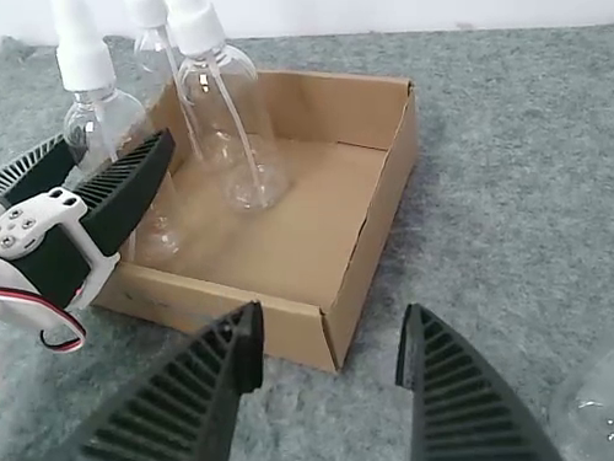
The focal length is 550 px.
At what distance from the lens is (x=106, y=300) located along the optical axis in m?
0.31

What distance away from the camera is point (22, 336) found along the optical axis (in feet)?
1.05

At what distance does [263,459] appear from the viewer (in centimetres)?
25.5

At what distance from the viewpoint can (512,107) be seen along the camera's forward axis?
0.37 metres

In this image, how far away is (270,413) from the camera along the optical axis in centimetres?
26.8

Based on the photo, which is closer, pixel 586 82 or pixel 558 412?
pixel 558 412

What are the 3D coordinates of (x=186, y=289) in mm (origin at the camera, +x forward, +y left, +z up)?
(255, 55, -27)

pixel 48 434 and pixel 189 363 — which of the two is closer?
pixel 189 363

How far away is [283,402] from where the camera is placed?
0.885 feet

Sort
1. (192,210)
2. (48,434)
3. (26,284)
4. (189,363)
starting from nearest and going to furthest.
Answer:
(189,363), (26,284), (48,434), (192,210)

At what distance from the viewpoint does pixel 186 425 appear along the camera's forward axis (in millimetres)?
92

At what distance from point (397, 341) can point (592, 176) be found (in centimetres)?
15.6

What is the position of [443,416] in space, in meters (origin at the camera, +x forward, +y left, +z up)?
(0.093, -0.023, -0.031)

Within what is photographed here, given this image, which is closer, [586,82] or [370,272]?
[370,272]

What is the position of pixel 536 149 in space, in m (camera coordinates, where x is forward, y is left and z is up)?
(0.346, -0.144, 0.051)

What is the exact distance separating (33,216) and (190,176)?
0.508 ft

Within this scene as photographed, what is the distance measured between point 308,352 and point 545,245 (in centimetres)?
14.3

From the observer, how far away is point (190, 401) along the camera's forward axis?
0.10m

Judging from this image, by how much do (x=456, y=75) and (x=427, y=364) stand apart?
34.3 centimetres

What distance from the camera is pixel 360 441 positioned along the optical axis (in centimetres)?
25.2

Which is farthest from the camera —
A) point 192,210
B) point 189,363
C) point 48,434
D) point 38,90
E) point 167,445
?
point 38,90

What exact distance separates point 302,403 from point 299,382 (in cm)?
1.1

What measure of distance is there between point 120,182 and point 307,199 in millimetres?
124
